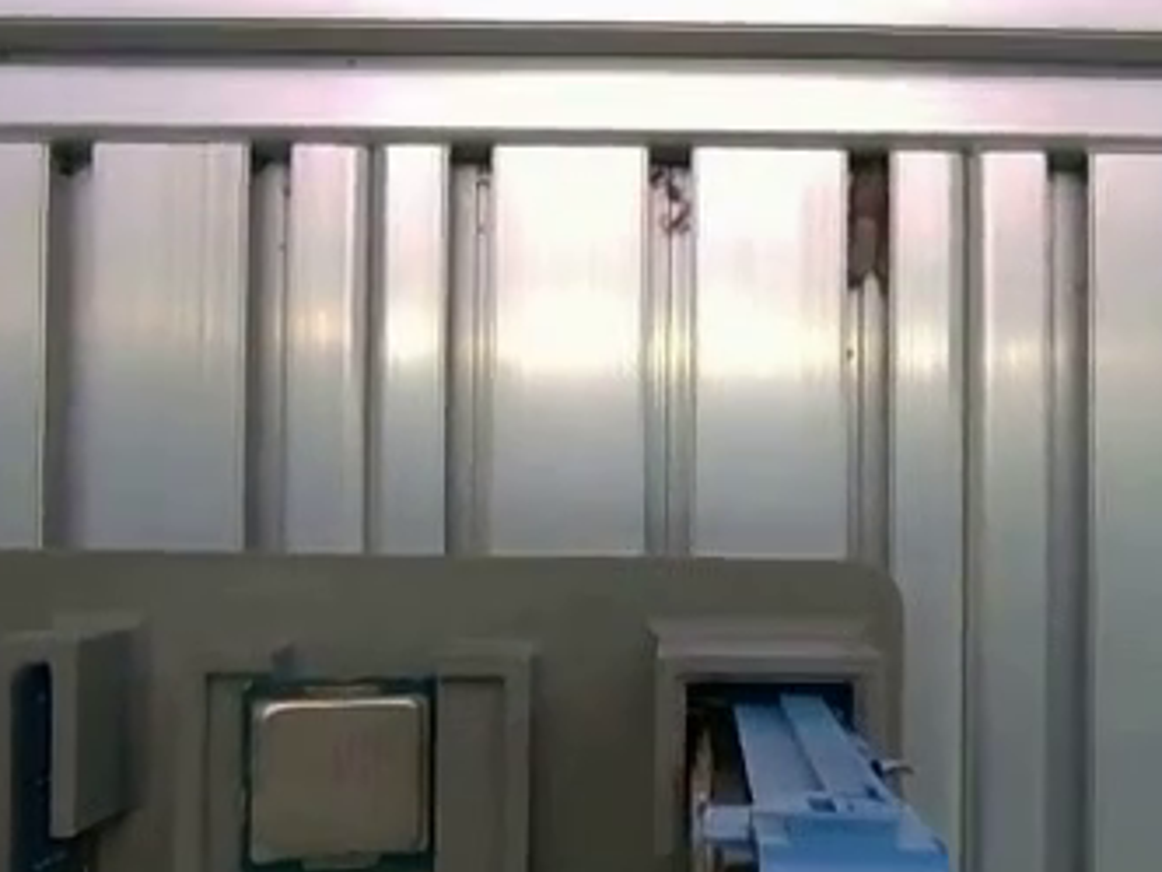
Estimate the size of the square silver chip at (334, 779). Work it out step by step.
Actual size ≈ 3.2 cm
Opposite edges: (250, 779), (428, 779)
Size in pixels = 428 - 250 = 178 px
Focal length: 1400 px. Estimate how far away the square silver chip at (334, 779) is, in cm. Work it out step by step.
Depth = focal length · actual size / size in pixels = 1400 · 3.2 / 178 = 25.2 cm
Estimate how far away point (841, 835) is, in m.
0.141
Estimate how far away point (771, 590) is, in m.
0.270
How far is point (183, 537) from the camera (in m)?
0.276
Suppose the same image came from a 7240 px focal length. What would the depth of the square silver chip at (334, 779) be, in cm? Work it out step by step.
Depth = focal length · actual size / size in pixels = 7240 · 3.2 / 178 = 130.2 cm
